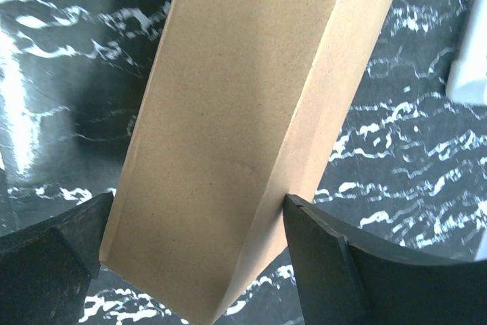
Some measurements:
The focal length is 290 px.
Input: Which is nearer the gripper: the cardboard at (260, 62), or the pipe at (471, 84)?
Output: cardboard
